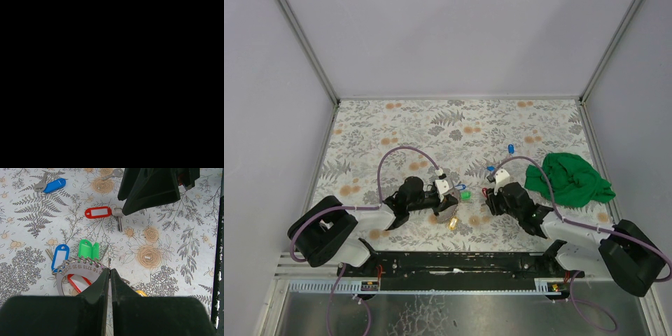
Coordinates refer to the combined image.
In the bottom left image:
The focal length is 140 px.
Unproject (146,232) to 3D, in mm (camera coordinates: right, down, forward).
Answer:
(58, -36, 238)

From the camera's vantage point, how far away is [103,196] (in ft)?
0.861

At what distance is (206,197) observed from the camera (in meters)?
0.273

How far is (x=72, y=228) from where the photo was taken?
235 mm

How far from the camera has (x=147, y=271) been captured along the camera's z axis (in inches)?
8.41

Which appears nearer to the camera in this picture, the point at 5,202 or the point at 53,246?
the point at 53,246

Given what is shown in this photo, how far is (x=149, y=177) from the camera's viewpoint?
0.155 metres

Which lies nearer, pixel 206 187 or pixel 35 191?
pixel 35 191

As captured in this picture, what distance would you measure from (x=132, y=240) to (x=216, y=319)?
6.64 inches

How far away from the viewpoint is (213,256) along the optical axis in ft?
0.746

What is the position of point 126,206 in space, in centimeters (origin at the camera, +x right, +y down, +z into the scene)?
(2.0, -6.8, 19.4)

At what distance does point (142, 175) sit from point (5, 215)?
0.788ft

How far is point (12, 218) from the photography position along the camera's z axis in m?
0.237

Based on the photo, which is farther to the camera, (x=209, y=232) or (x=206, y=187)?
(x=206, y=187)

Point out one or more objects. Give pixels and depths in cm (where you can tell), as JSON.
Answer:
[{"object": "blue tag", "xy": [60, 257], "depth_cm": 21.4}, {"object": "green tag", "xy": [88, 249], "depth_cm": 21.3}, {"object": "keyring", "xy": [79, 268]}]

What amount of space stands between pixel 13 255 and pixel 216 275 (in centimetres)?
32.6

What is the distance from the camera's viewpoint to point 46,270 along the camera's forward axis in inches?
8.17

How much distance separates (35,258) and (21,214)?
0.092 meters
